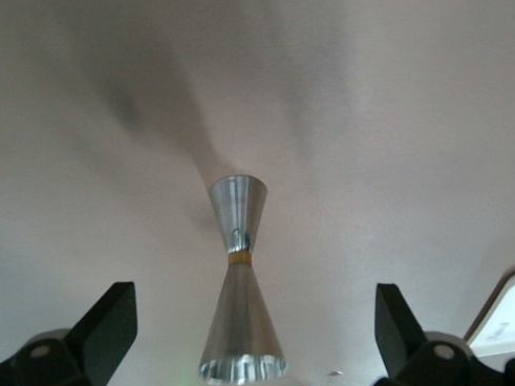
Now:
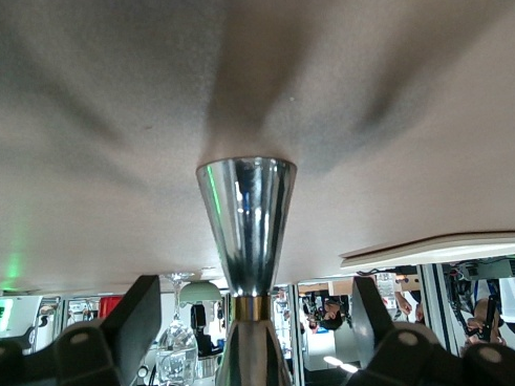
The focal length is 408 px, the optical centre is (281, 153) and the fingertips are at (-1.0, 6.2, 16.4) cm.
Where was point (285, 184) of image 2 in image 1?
[257, 195]
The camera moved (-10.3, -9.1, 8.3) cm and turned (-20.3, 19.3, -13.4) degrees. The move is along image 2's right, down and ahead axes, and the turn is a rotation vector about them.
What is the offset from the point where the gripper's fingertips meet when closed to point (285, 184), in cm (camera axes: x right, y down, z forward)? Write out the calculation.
In image 1: (257, 195)
Lens distortion: small
Corrected for the turn = (257, 195) rotated by (20.3, -19.3, 13.4) degrees = (115, 20)
Shift in x = 115 - 285 = -170 px
Pixels from centre = 115 - 281 = -166 px
Depth = (focal length * move right - pixels from centre * move ahead) / shift = (408 * (-10.3) - (-166) * 8.3) / (-170) = (-4202.4 - (-1377.8)) / (-170) = -2824.6 / (-170) = 16.6 cm
Right of the camera = (x - centre x) * depth / focal length = (285 - 281) * 16.6 / 408 = 0.2 cm
Down from the camera = (y - centre y) * depth / focal length = (184 - 153) * 16.6 / 408 = 1.3 cm
Offset = (right, down, depth) - fingertips = (0.2, 1.3, 16.6) - (-1.0, 6.2, 16.4) = (1.2, -4.9, 0.2) cm
Is that point where the fingertips would close? no
